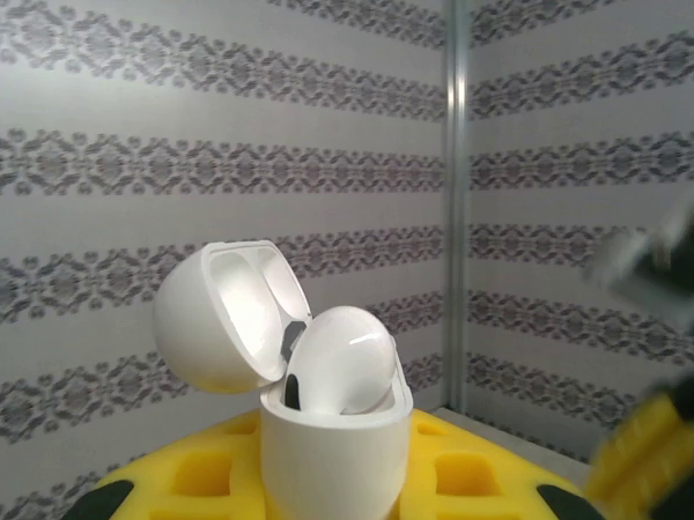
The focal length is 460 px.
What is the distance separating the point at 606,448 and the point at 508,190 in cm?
70.5

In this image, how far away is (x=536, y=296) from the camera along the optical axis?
2.738ft

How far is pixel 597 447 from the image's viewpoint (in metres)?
0.775

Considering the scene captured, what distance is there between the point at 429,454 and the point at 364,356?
0.019 metres

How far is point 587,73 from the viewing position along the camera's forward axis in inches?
28.95

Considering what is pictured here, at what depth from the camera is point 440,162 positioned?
91.9cm

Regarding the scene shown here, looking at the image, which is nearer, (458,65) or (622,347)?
(622,347)

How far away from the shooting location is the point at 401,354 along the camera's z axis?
88.8 cm

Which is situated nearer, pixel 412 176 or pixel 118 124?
pixel 118 124

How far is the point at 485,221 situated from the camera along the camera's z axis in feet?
2.941

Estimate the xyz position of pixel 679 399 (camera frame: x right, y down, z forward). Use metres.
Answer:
(0.136, 0.057, 0.188)

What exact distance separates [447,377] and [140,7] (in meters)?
0.848

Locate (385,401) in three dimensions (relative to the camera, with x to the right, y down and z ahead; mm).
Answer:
(6, 21, 67)

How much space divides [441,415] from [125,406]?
0.586 meters

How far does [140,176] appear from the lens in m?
0.549

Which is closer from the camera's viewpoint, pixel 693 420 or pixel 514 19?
pixel 693 420

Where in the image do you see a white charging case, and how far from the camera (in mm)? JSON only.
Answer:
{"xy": [336, 461], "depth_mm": 56}

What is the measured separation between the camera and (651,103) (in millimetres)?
674
